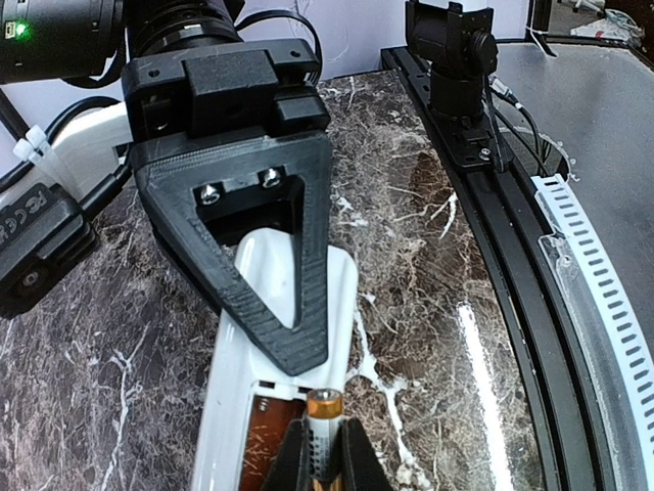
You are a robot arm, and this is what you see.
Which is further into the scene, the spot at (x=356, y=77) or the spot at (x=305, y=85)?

The spot at (x=356, y=77) is more distant.

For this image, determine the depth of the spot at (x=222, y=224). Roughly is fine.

Roughly 12 cm from the viewpoint.

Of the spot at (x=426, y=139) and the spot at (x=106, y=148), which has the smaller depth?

That would be the spot at (x=106, y=148).

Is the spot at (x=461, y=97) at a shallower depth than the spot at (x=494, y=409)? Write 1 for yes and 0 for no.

0

